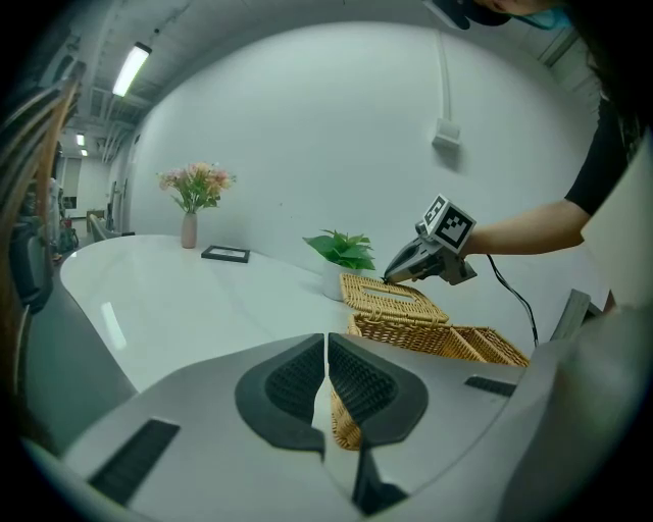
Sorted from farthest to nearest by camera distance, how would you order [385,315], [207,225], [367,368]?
1. [207,225]
2. [385,315]
3. [367,368]

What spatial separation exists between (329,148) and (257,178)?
1.041 feet

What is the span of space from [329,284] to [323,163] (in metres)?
0.428

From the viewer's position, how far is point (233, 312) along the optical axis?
0.249 m

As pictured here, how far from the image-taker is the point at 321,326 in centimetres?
28.4

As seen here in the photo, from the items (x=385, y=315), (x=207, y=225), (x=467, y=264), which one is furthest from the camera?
(x=207, y=225)

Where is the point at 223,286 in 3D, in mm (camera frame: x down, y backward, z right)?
(64, -314, -238)

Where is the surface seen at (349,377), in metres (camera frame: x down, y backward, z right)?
(0.070, -0.077, 0.013)

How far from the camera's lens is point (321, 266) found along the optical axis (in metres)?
0.553

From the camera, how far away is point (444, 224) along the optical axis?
211 millimetres

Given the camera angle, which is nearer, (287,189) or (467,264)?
(467,264)

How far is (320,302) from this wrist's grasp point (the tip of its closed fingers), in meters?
0.268

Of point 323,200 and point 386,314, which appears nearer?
point 386,314

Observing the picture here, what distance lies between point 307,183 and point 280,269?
0.328 meters

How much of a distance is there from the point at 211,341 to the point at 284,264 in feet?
1.314

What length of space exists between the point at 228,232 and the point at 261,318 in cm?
56.3

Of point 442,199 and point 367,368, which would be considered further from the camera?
point 442,199

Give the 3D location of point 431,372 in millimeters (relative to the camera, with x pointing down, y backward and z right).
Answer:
(48, -49, 44)

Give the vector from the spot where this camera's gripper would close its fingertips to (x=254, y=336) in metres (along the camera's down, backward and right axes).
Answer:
(0.069, -0.103, -0.122)

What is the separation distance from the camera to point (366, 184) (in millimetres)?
481

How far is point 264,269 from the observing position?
475 millimetres

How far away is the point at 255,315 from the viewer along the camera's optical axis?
262 mm

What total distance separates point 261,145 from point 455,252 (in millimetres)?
775

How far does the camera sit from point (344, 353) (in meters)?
0.084

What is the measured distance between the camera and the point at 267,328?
0.240 m

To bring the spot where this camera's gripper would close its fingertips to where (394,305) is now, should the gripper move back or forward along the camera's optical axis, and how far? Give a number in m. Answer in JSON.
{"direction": "forward", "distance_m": 0.115}

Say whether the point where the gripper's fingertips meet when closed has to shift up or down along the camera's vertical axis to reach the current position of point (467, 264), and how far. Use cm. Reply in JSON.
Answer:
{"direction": "up", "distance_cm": 4.2}
